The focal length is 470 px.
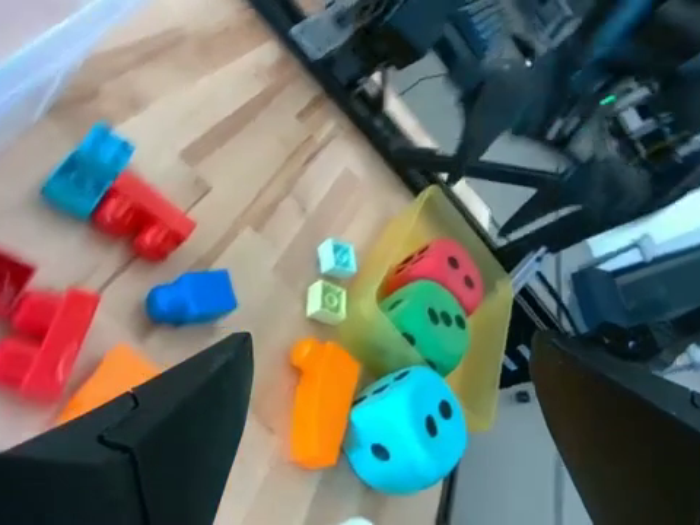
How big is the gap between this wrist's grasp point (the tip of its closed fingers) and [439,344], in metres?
0.337

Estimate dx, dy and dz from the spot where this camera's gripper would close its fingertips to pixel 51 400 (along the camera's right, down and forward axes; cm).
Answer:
(-17.5, 5.6, 14.8)

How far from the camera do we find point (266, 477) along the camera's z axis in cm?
34.8

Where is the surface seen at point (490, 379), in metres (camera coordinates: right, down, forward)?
(0.151, 0.126, 0.504)

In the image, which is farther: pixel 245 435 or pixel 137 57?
pixel 137 57

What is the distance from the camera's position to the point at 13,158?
0.317 meters

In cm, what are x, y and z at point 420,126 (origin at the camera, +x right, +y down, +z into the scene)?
(11.8, -22.7, 78.8)

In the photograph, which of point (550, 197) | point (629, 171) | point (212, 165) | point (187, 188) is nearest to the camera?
point (629, 171)

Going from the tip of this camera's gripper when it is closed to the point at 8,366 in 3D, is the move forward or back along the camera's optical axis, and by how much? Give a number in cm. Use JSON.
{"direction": "forward", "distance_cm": 14.0}

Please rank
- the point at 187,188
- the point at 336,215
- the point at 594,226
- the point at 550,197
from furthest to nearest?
the point at 594,226 → the point at 336,215 → the point at 187,188 → the point at 550,197

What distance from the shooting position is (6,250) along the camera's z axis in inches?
11.46

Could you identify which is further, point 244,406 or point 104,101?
point 104,101

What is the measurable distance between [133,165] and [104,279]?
0.106m

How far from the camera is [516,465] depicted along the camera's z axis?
7.024 feet

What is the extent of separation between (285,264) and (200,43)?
10.16 inches

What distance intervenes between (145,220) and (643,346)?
2.386ft

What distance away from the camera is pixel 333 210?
54.3 cm

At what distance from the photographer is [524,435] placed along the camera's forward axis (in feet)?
7.538

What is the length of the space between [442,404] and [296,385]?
12.6cm

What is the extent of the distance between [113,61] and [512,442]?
2.267m

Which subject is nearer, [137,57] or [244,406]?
[244,406]

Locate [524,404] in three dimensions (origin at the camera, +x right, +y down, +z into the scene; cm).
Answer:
(90.3, 73.7, 242.8)

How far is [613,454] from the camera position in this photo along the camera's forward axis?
7.7 cm

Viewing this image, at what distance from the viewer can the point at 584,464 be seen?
3.38 inches

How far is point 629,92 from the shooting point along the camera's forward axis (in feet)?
1.085

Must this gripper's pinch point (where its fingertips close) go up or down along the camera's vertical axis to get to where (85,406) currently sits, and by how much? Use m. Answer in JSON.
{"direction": "down", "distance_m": 0.060}

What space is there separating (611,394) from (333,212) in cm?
47.5
